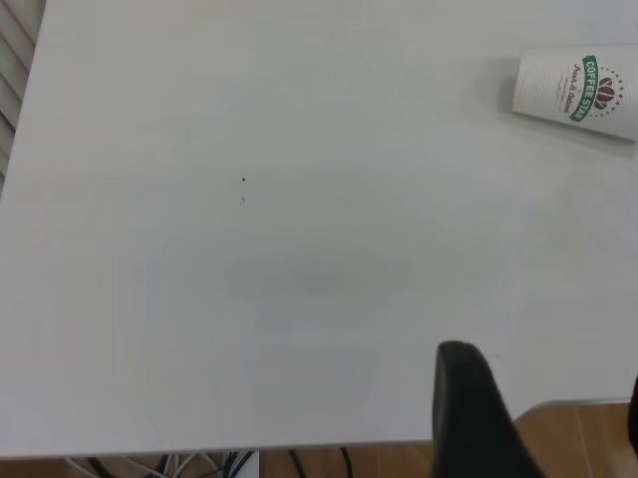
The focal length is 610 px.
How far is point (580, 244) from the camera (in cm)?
51.8
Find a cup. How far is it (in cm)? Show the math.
Pixel: (577, 91)
Edges: (574, 49), (574, 125)
Size in the image = 125 - 49 = 76 px
Physical size ≈ 6.5 cm
Distance = focal length × physical size / size in the image = 610 × 6.5 / 76 = 52.2 cm
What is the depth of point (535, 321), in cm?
48.7
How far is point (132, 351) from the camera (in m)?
0.48
